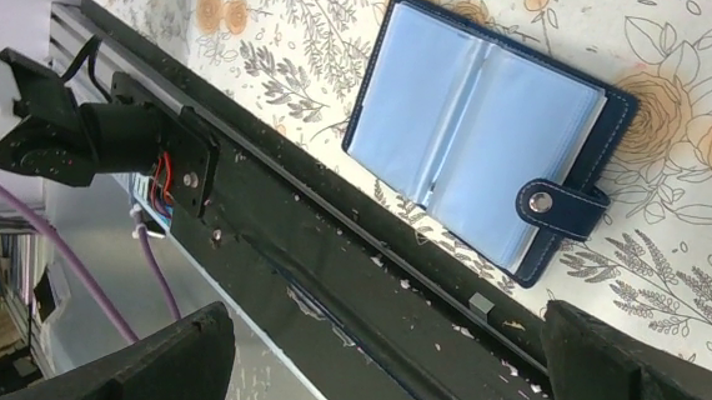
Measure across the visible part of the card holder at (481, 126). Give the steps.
Actual size ≈ 10.0 cm
Edge pixels: (441, 224), (523, 45)
Size in pixels = √((523 − 441)² + (224 − 45)²) = 197 px
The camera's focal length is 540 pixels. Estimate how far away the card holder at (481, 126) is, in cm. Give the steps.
Depth = focal length × actual size ÷ size in pixels = 540 × 10.0 ÷ 197 = 27.4 cm
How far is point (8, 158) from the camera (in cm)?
39.5
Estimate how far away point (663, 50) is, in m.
0.23
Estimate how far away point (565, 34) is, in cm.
25.3
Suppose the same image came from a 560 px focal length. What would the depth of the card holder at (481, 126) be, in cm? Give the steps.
Depth = focal length × actual size ÷ size in pixels = 560 × 10.0 ÷ 197 = 28.4 cm
